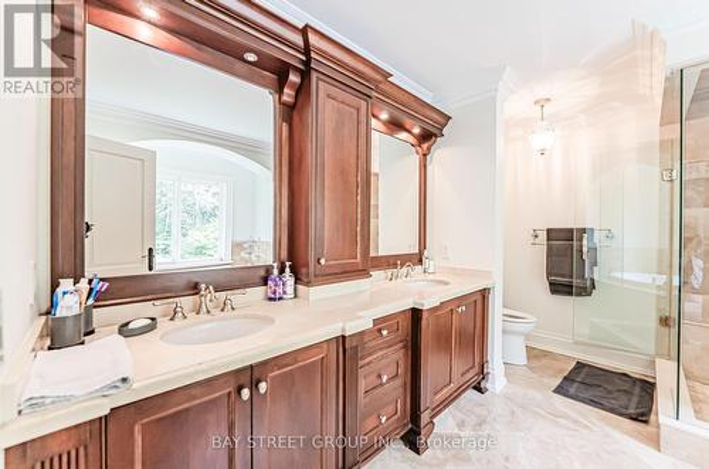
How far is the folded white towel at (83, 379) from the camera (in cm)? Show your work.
Edge pixels: (24, 386), (132, 360)
Actual span ≈ 26.9 cm
Span in pixels = √((132 - 24)² + (386 - 360)²) = 111 px
Focal length ≈ 300 px
Distance from the camera = focal length · actual span / span in pixels = 300 · 26.9 / 111 = 72.7 cm
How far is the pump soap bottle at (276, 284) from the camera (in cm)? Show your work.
Edge pixels: (275, 262), (275, 301)
Actual span ≈ 21.0 cm
Span in pixels = 301 - 262 = 39 px
Distance from the camera = focal length · actual span / span in pixels = 300 · 21.0 / 39 = 161.5 cm
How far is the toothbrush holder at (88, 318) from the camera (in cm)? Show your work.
Edge pixels: (89, 304), (89, 335)
Actual span ≈ 10.8 cm
Span in pixels = 335 - 304 = 31 px
Distance from the camera = focal length · actual span / span in pixels = 300 · 10.8 / 31 = 104.5 cm
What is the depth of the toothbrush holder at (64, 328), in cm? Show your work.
Edge pixels: (66, 315), (66, 347)
Actual span ≈ 9.7 cm
Span in pixels = 347 - 315 = 32 px
Distance from the camera = focal length · actual span / span in pixels = 300 · 9.7 / 32 = 90.9 cm
